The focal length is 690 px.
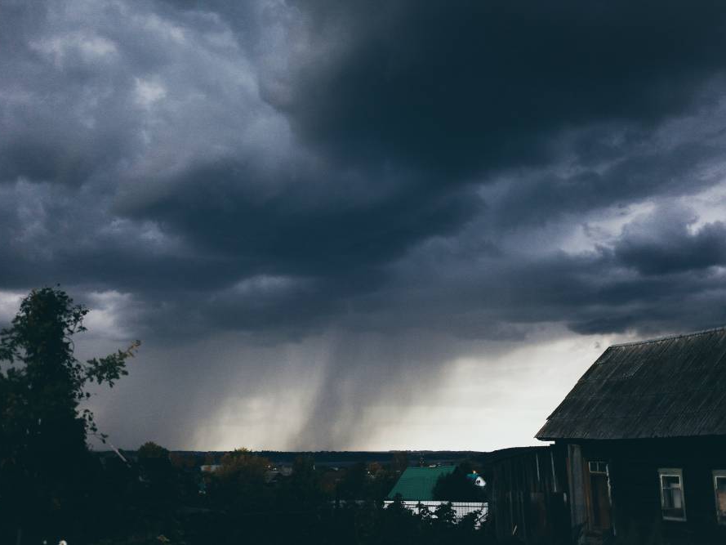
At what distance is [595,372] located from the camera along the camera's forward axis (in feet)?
89.0

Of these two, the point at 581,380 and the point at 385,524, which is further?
the point at 581,380

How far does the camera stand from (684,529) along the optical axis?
67.5 ft

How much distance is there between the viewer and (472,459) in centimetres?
6759

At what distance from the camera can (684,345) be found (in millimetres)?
24746

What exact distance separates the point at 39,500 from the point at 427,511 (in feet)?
43.6

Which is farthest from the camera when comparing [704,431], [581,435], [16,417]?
[581,435]

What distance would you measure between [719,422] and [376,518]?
10.8 m

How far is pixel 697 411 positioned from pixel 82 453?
17.1 m

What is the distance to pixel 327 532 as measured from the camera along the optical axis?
861 inches

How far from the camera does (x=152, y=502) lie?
48.4ft

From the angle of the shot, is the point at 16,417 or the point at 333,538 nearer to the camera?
the point at 16,417

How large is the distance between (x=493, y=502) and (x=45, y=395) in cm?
1976

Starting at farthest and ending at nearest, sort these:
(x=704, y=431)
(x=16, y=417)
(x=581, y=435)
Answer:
(x=581, y=435), (x=704, y=431), (x=16, y=417)

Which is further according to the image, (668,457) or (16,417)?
(668,457)

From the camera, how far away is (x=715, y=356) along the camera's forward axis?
74.9ft

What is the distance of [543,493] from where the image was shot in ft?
82.2

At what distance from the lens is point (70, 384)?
14.8 metres

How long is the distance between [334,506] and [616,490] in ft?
30.7

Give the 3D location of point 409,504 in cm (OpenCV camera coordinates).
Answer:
(368, 1836, 5481)

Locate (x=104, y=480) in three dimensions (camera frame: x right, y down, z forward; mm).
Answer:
(-5500, 4421, 14654)

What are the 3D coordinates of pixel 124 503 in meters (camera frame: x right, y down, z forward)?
(-5.03, 4.87, 14.56)

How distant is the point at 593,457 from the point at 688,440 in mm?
3900
